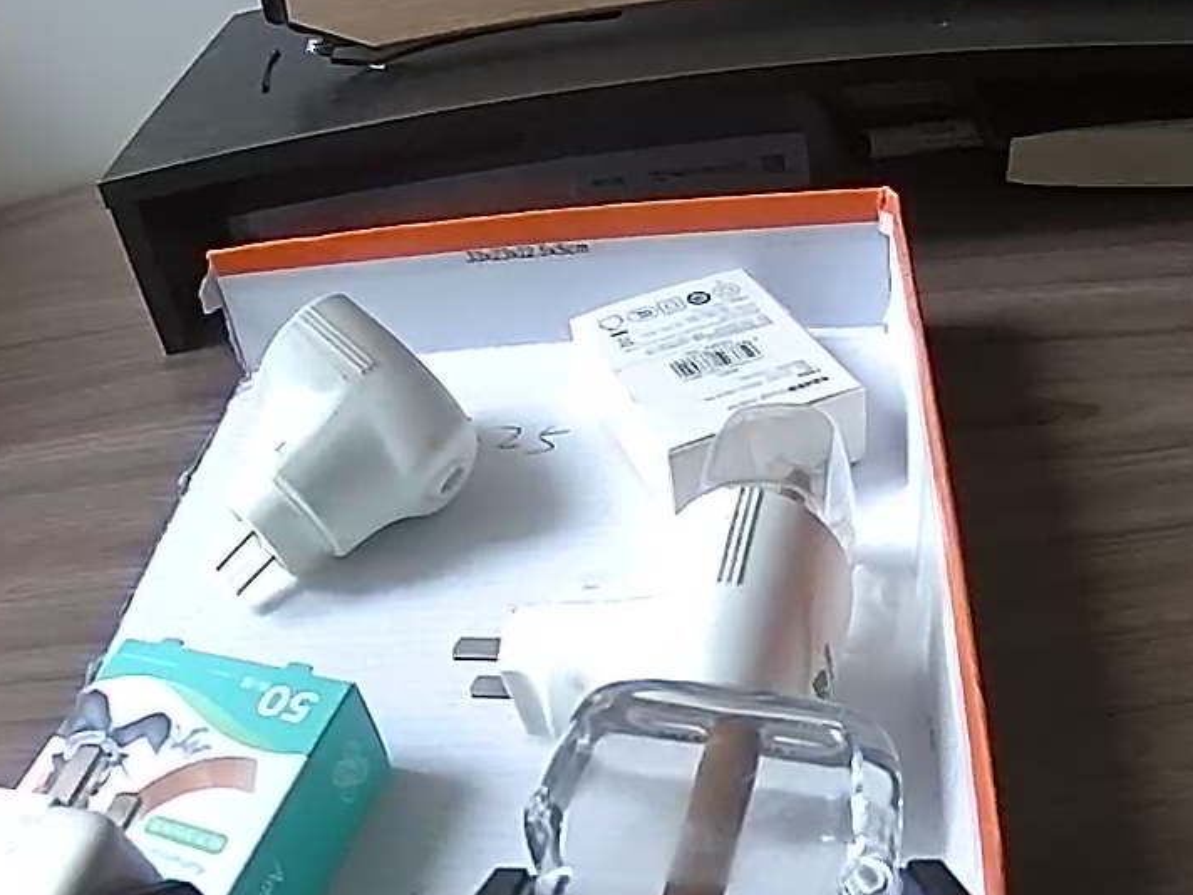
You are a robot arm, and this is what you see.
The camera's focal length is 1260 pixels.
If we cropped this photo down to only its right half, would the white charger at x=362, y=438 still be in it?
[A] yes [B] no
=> B
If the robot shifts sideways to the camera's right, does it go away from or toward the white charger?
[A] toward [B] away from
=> B
